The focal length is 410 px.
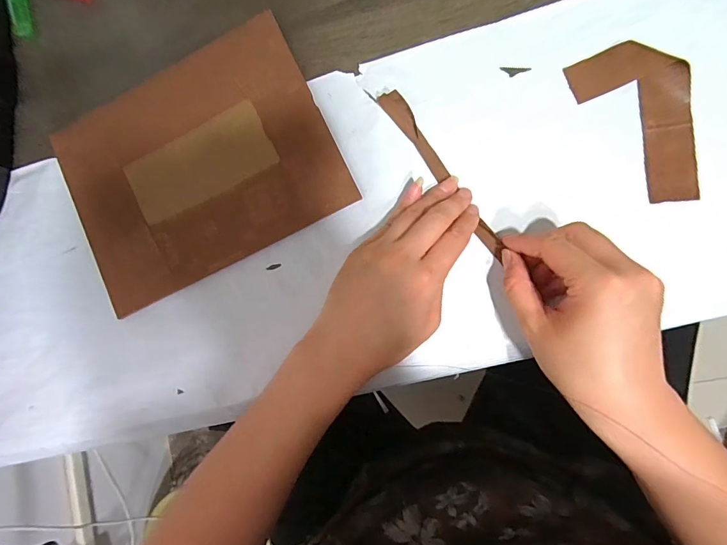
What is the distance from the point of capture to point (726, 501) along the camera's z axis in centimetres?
25.3

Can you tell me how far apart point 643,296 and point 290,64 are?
0.305m

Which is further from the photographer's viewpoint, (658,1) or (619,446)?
(658,1)

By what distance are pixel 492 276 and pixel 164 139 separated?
30.2 centimetres

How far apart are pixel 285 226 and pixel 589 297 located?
0.728ft

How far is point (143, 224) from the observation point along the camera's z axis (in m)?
0.346

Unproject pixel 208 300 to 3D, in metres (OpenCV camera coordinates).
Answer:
(-0.132, 0.023, 0.338)

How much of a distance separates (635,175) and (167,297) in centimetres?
37.9

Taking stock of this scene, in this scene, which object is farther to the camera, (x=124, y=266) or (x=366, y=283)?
(x=124, y=266)

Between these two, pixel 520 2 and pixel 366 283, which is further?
pixel 520 2

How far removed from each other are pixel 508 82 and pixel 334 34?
148mm

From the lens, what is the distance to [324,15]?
35.1cm

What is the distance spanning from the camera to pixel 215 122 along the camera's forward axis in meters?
0.354

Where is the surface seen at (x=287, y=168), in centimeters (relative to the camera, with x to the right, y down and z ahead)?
(-6.5, -8.7, 34.1)

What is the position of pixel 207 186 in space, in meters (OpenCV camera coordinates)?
(-0.135, -0.075, 0.344)

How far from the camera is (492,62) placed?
0.335 m

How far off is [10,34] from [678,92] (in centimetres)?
57.3

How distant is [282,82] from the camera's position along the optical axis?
34.5 centimetres

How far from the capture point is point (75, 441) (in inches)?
13.32

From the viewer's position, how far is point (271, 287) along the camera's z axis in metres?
0.340

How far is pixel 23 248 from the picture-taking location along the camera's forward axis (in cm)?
34.5
